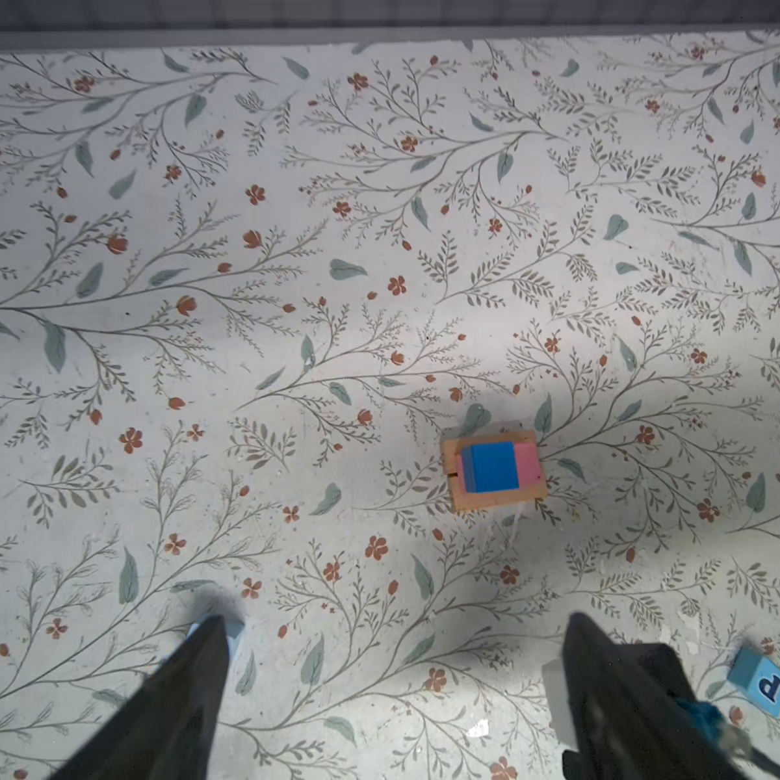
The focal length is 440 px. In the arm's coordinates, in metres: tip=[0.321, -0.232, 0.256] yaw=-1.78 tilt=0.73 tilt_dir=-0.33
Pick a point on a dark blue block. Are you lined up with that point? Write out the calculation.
Dark blue block: pixel (492, 475)
Going straight down, the gripper lands at: (356, 550)
Gap right in the picture: about 0.088 m
Gap up in the picture: about 0.048 m
Picture right, in the arm's axes = (cos(yaw), sin(yaw)) = (cos(-1.78), sin(-1.78)) = (-0.208, -0.978)
Picture up, in the arm's axes = (-sin(yaw), cos(yaw)) = (0.978, -0.208)
Move = gap right * picture right + gap up * picture up = 0.088 * (-0.208, -0.978) + 0.048 * (0.978, -0.208) = (0.029, -0.096) m
New position = tip + move = (0.321, -0.232) + (0.029, -0.096) = (0.350, -0.328) m
Distance to move = sqrt(0.029^2 + (-0.096)^2) = 0.100 m
Lined up (within 0.02 m)? 0.100 >= 0.02, so no
